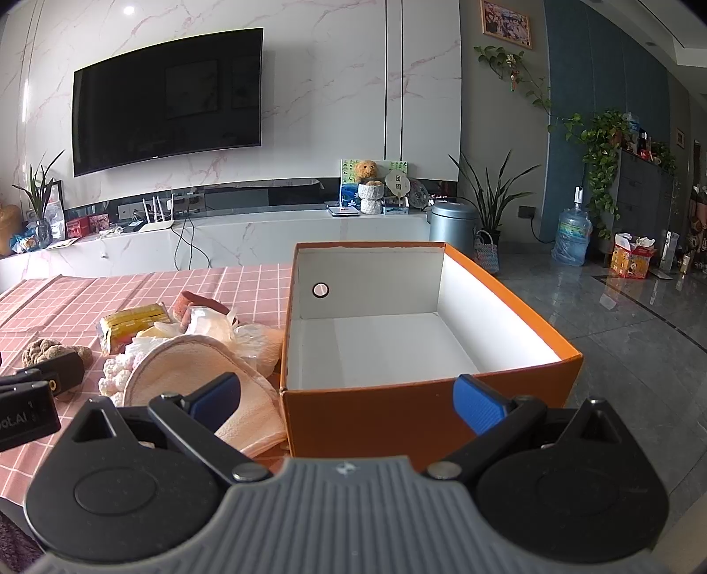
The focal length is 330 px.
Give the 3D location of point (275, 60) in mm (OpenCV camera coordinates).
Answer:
(-405, -1290, 1440)

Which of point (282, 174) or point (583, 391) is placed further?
point (282, 174)

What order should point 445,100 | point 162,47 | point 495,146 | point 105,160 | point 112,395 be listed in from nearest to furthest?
point 112,395 → point 162,47 → point 105,160 → point 445,100 → point 495,146

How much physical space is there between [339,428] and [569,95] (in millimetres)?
2740

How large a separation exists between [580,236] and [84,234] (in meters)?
3.307

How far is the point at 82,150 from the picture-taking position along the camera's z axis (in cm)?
130.8

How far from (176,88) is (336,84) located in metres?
0.878

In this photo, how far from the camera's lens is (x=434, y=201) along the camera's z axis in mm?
1794

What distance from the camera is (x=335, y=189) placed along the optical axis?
1822 mm

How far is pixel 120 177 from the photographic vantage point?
152.6 cm

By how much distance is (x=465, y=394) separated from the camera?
111 millimetres

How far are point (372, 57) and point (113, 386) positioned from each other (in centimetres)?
195.2

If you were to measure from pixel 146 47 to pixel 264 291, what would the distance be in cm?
175.6

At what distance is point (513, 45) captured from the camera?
1552 mm

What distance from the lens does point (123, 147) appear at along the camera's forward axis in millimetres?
1378

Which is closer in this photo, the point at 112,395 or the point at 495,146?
the point at 112,395

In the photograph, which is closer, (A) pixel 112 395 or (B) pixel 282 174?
(A) pixel 112 395

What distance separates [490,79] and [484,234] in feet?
3.472

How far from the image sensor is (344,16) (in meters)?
1.376

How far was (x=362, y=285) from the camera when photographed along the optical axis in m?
0.462

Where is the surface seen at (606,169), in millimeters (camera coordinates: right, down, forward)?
(1916, -947, 1775)

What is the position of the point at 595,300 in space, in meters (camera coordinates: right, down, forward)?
(1.428, 0.024, 1.532)

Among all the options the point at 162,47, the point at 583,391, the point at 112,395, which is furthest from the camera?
the point at 162,47
